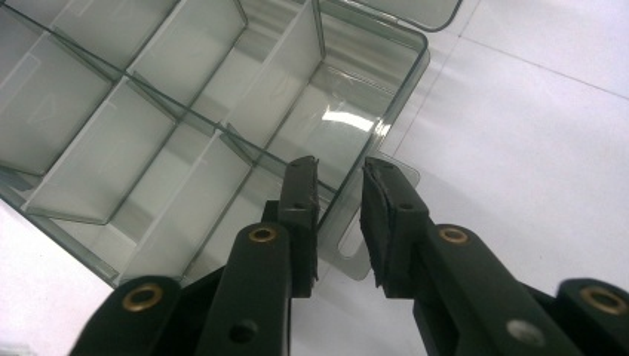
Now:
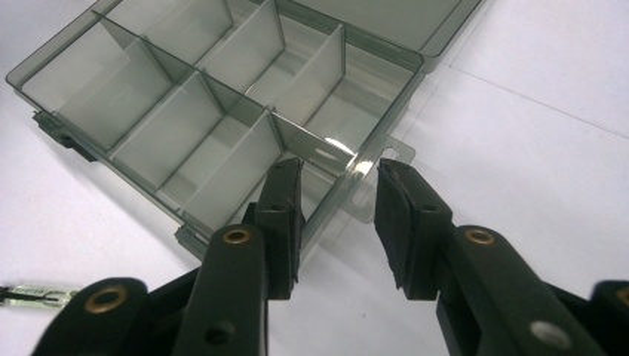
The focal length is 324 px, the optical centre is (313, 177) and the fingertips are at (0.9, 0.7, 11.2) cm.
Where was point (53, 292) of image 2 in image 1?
out of view
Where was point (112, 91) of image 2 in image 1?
[27, 103]
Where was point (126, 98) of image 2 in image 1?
[52, 109]
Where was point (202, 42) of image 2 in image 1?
[142, 25]
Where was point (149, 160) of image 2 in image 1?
[92, 185]
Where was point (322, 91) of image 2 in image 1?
[296, 82]
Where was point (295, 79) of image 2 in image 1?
[260, 73]
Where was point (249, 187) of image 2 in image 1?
[216, 215]
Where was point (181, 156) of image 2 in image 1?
[132, 177]
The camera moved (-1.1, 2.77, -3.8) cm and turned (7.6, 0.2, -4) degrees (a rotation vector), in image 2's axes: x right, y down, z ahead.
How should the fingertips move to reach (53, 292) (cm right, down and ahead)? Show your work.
Same point in image 1: out of view, so can't triangulate
Estimated depth ≈ 16.6 cm
Right of the camera ≈ -13.5 cm
Down from the camera ≈ 5.9 cm
From the fingertips = (right, down, depth) − fingertips = (-13.5, 5.9, 16.6) − (0.9, 0.7, 11.2) = (-14.4, 5.2, 5.4) cm
Between the fingers? no
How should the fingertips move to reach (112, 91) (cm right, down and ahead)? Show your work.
Same point in image 1: (27, 103)
Lens distortion: small
Without the rotation = (27, 103) rotated by (-7.6, -0.2, 4) degrees = (36, 128)
Parallax in x = 36 − 112 = -76 px
Pixels from centre = 36 − 313 = -277 px
Depth = (focal length × move right − pixels from centre × move ahead) / parallax = (324 × (-1.1) − (-277) × (-3.8)) / (-76) = (-356.4 − 1052.6) / (-76) = -1409 / (-76) = 18.5 cm
Right of the camera ≈ -11.6 cm
Down from the camera ≈ -5.0 cm
From the fingertips = (right, down, depth) − fingertips = (-11.6, -5.0, 18.5) − (0.9, 0.7, 11.2) = (-12.5, -5.7, 7.3) cm
Between the fingers? no
